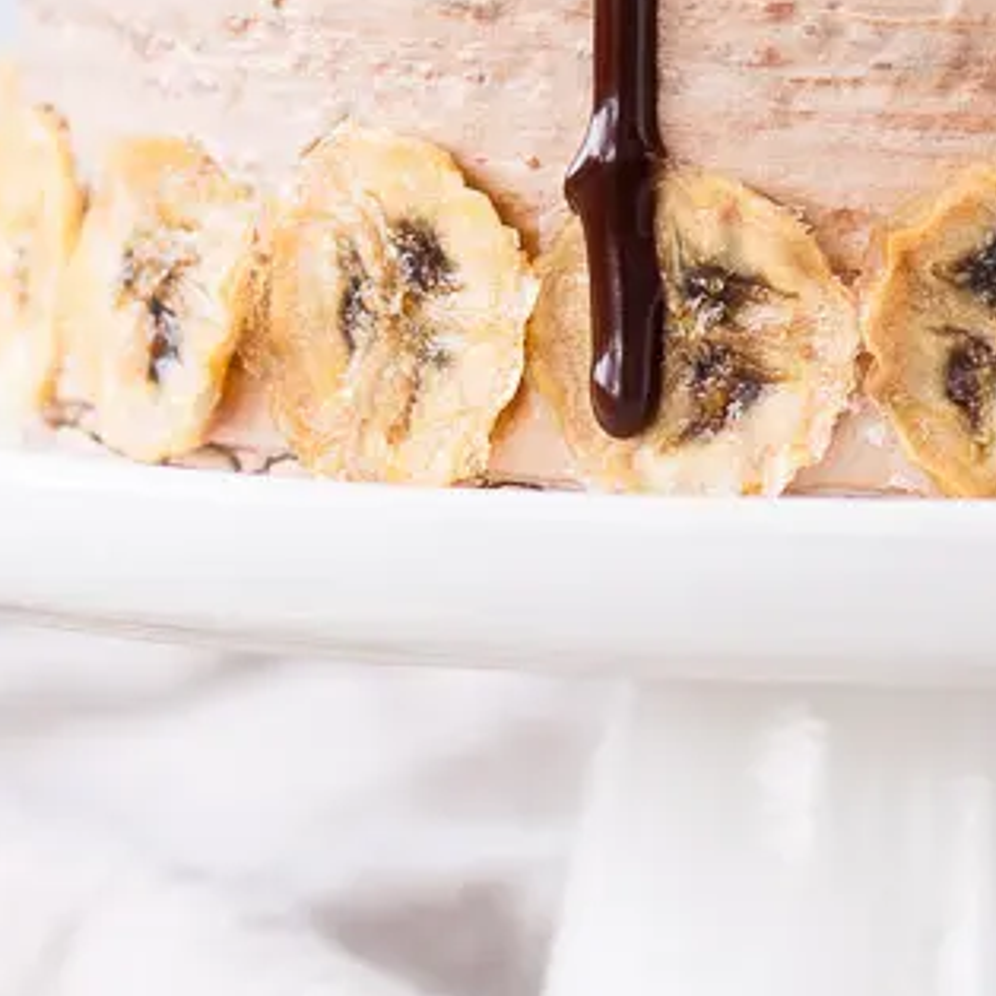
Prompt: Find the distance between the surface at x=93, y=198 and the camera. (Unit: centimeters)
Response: approx. 53.3 cm

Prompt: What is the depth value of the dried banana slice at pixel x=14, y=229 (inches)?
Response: approx. 21.6 in

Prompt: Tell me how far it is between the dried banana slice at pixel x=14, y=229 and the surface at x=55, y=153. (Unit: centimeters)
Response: approx. 0.9 cm

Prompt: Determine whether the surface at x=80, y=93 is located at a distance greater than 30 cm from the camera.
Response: yes

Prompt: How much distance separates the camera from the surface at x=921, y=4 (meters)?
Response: approx. 0.494 m

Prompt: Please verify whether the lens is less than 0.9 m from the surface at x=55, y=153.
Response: yes

